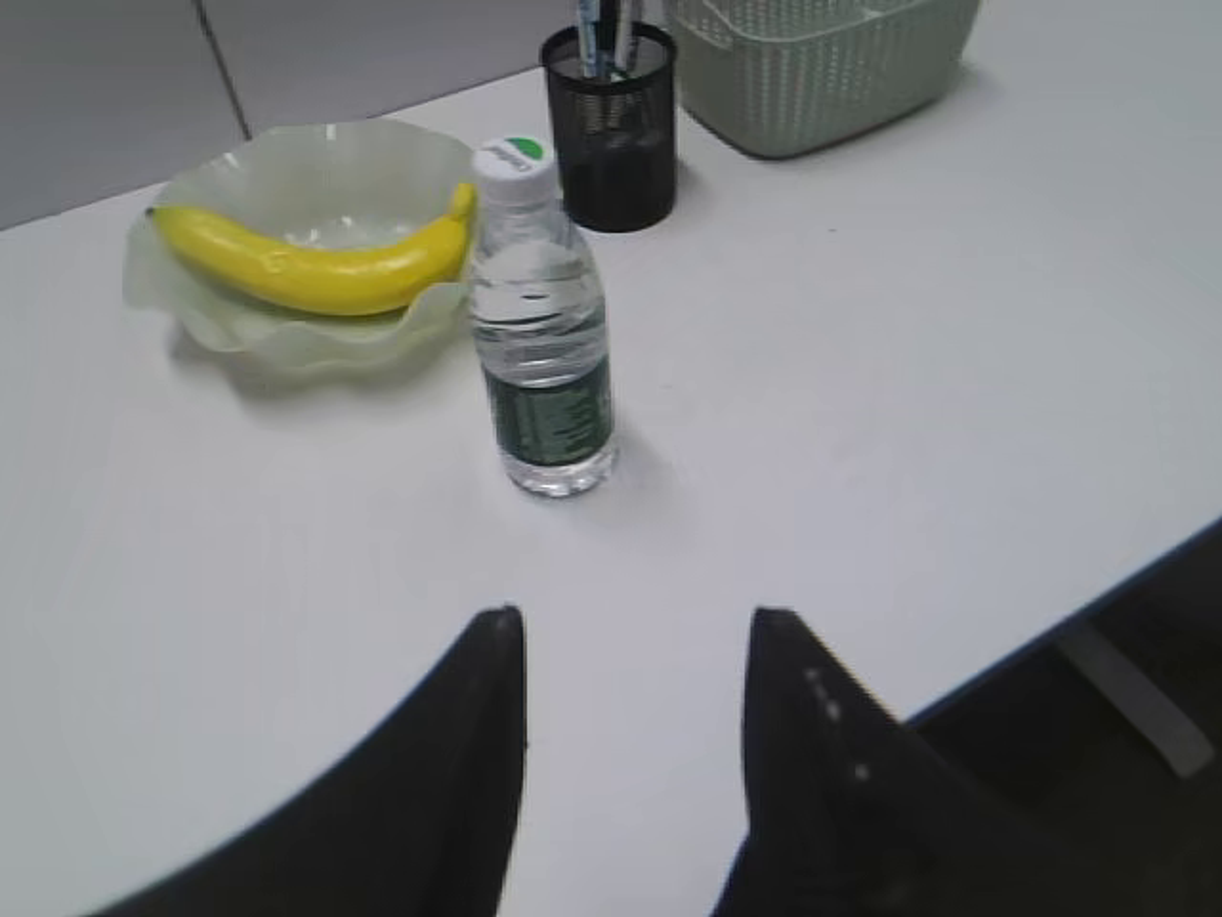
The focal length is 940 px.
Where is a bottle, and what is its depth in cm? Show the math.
Pixel: (537, 291)
Opposite edges: (472, 322), (603, 311)
Size in pixels = √((603 - 472)² + (322 - 311)²) = 131 px
True size ≈ 5.3 cm
Depth = focal length · true size / size in pixels = 940 · 5.3 / 131 = 38.0 cm
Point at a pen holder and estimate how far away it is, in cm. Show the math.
Pixel: (613, 123)
Opposite edges: (608, 44), (608, 230)
Size in pixels = 230 - 44 = 186 px
True size ≈ 11.1 cm
Depth = focal length · true size / size in pixels = 940 · 11.1 / 186 = 56.1 cm
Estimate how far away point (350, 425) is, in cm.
49.2
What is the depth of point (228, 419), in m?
0.500
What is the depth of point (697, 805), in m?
0.349
